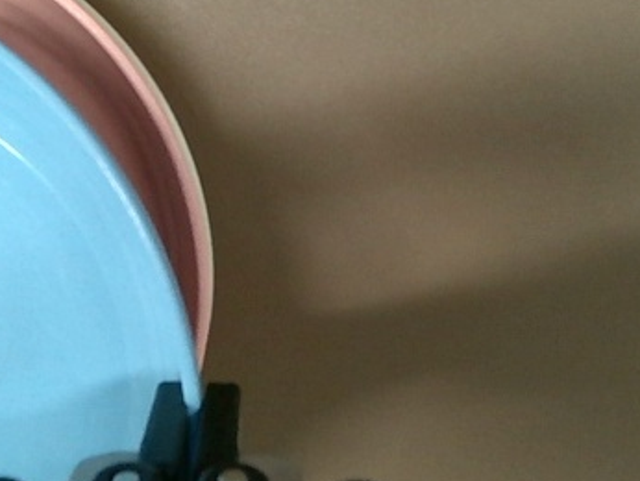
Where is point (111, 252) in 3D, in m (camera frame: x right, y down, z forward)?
(-0.044, 0.003, 0.148)

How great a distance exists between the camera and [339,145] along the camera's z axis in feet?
0.717

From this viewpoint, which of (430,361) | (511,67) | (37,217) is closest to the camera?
(37,217)

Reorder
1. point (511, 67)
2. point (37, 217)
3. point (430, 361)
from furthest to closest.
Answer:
point (430, 361)
point (511, 67)
point (37, 217)

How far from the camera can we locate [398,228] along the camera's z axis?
225 millimetres

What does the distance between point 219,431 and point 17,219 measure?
0.203 ft

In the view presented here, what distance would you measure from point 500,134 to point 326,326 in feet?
0.263

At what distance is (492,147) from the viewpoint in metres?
0.217

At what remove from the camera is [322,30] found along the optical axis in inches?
8.27

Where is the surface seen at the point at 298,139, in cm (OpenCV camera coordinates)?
(-0.7, -3.1, 21.9)

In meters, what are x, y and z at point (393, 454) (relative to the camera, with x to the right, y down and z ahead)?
(0.023, 0.069, 0.244)

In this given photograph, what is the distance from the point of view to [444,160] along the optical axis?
218 millimetres

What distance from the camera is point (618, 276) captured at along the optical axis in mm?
225

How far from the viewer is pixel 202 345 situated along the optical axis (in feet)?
0.620

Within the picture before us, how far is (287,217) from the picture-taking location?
0.739ft

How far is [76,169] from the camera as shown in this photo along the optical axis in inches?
5.61

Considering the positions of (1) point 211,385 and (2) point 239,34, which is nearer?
(1) point 211,385

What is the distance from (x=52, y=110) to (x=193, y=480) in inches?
2.86

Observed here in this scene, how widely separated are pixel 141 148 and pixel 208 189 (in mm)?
55

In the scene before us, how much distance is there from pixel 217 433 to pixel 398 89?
0.119m

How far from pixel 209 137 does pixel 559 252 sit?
112 mm

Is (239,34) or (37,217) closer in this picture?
(37,217)

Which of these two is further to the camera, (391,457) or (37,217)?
(391,457)
